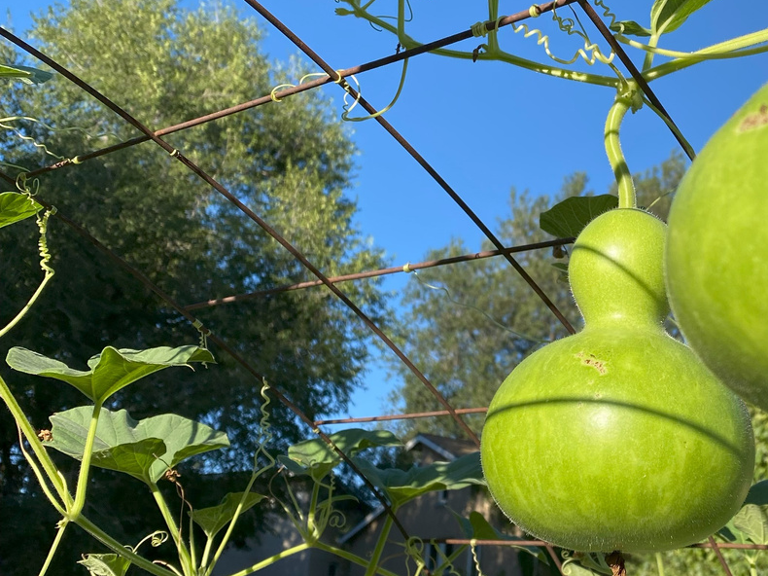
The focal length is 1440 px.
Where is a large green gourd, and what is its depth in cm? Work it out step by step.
Pixel: (617, 414)
Opposite edges: (617, 208), (617, 549)
Apparent size = 549 - 208 = 341 px
Real size ≈ 19.0 cm
Depth = focal length × real size / apparent size = 1440 × 19.0 / 341 = 80.2 cm
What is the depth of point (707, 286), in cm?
55.9
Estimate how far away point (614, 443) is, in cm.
77.9
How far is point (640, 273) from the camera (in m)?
0.922
